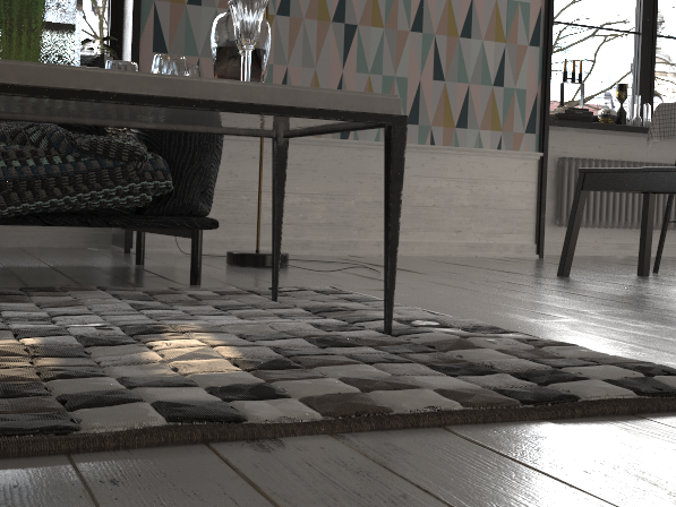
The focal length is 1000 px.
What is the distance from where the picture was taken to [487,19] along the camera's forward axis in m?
5.44

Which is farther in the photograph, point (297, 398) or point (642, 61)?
point (642, 61)

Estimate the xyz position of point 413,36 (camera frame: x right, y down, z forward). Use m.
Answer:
(0.40, -1.15, 5.27)

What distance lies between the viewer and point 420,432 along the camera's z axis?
4.22 feet

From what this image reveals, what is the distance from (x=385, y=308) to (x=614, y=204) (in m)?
4.40

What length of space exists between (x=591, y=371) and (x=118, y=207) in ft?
5.96

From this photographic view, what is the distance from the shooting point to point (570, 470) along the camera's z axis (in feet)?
3.68

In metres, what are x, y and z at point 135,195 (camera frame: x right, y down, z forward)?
(-0.60, -0.17, 3.02)

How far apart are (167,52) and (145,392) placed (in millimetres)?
3654

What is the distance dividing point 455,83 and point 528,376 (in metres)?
3.98

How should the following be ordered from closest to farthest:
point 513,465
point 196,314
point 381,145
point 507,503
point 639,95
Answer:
point 507,503
point 513,465
point 196,314
point 381,145
point 639,95

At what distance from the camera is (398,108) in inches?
79.1

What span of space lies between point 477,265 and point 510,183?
101 cm

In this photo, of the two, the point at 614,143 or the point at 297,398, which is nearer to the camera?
the point at 297,398

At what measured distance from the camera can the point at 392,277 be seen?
2.03 m

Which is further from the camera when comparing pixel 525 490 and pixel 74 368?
pixel 74 368

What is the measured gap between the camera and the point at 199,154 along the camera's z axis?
3180mm

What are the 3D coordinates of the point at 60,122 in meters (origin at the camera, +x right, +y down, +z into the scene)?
(-0.67, -0.32, 2.44)

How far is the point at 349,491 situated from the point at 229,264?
3.14 meters

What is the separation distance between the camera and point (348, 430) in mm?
1269

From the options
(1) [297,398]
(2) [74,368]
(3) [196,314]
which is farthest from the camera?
(3) [196,314]

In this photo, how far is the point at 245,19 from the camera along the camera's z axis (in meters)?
2.19

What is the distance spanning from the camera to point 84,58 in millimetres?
3647
